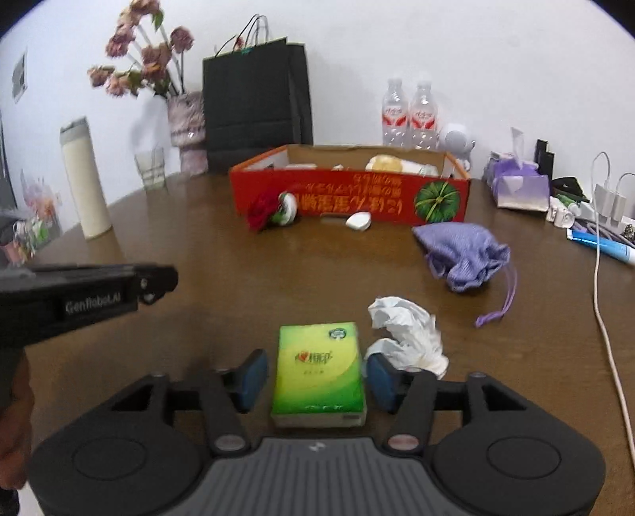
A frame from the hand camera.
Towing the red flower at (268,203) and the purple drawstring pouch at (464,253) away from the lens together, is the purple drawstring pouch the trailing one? yes
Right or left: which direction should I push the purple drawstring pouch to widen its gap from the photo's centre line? right
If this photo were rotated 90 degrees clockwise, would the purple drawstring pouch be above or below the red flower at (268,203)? below
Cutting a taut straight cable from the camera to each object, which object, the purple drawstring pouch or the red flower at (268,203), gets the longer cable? the red flower
